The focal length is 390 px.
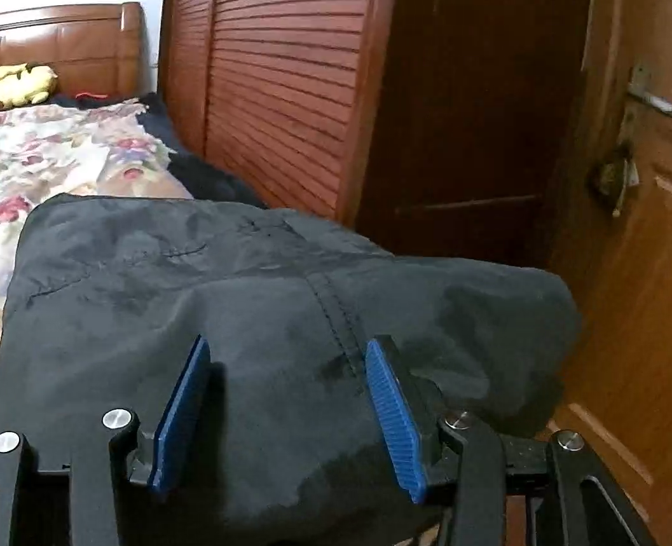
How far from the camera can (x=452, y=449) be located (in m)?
0.075

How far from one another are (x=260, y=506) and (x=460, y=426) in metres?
0.053

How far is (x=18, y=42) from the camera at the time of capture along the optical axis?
108.5 centimetres

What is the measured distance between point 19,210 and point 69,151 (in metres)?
0.210

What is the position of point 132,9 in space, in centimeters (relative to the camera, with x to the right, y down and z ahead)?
(-92.5, -122.3, 137.1)

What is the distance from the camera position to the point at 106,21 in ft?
4.329

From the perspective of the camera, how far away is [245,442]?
9.8 cm

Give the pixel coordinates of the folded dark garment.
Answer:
[266, 321]

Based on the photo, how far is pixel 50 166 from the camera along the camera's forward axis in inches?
21.63

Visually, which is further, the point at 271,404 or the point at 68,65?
the point at 68,65

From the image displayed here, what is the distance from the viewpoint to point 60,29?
119.1 cm

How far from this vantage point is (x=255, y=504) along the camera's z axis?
8.8 cm

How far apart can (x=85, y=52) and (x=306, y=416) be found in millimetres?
1935

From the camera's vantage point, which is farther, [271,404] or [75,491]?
[271,404]

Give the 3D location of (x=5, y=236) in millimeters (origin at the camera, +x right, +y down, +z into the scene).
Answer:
(-434, -40, 389)

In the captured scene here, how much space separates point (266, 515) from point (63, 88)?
6.300 ft

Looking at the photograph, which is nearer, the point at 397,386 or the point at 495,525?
the point at 495,525

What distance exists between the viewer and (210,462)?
0.303ft
